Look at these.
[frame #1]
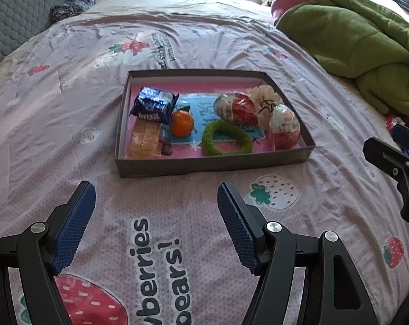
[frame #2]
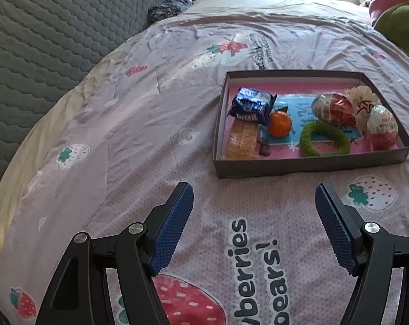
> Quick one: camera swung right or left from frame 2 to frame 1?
Right.
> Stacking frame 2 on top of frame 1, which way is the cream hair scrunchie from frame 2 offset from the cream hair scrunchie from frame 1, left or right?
Right.
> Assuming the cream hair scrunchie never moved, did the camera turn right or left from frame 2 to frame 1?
Right.
